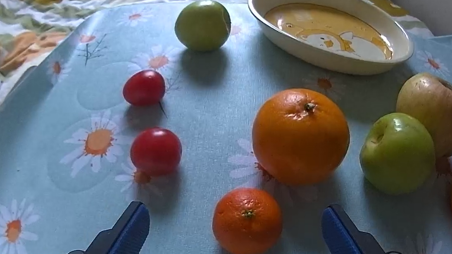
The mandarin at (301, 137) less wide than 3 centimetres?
no
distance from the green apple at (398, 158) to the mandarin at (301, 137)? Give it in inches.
roughly 2.5 inches
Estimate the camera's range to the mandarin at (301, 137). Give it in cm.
roughly 13.0 centimetres
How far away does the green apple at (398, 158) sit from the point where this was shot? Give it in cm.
roughly 12.9 centimetres
